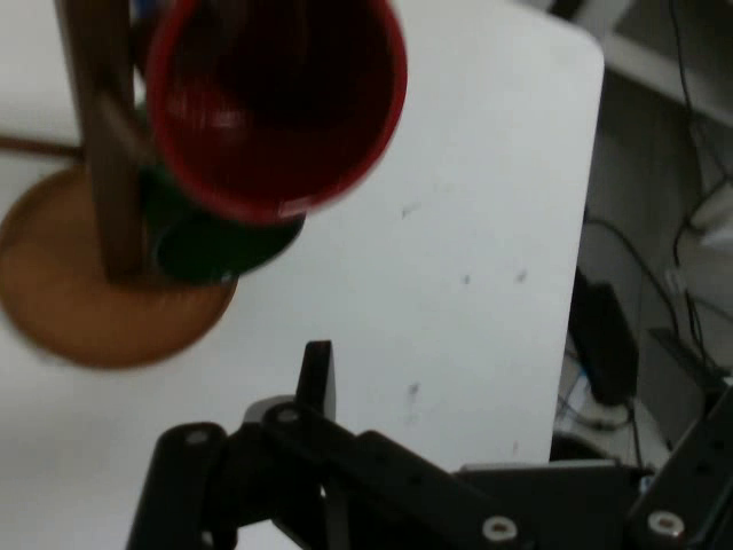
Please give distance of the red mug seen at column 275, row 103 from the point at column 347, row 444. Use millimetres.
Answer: 227
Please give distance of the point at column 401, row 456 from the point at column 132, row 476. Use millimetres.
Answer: 330
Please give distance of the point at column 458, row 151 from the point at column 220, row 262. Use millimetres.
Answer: 257
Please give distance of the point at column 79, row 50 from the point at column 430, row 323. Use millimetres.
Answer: 310
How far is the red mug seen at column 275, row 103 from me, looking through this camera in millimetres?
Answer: 318
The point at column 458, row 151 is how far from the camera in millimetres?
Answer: 579
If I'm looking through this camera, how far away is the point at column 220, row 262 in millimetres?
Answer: 403
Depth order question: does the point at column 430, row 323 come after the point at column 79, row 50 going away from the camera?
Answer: yes
